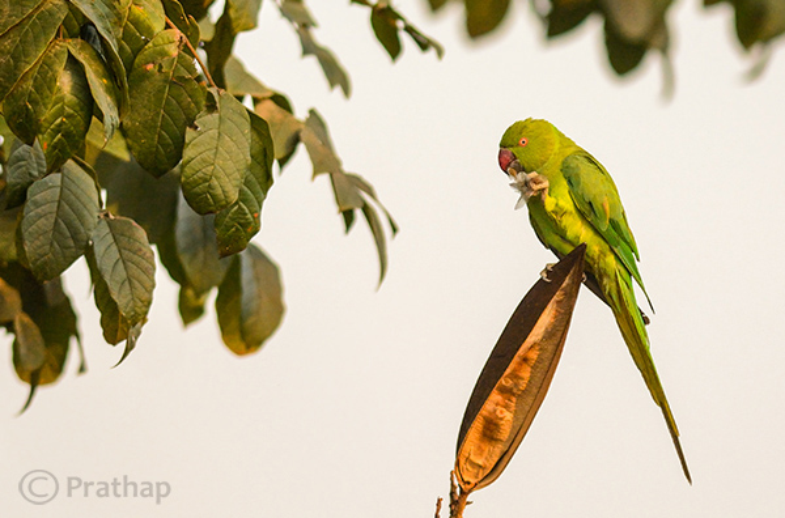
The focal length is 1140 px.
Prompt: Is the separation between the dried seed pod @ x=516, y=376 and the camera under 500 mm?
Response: no

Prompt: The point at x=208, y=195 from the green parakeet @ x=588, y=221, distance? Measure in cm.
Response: around 43.5 cm

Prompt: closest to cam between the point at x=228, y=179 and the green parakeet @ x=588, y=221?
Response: the point at x=228, y=179

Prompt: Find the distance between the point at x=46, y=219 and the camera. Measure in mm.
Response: around 978 mm

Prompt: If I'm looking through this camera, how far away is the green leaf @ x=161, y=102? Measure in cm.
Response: around 89.9 cm

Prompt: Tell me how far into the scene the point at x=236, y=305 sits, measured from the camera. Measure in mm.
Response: around 1395 mm

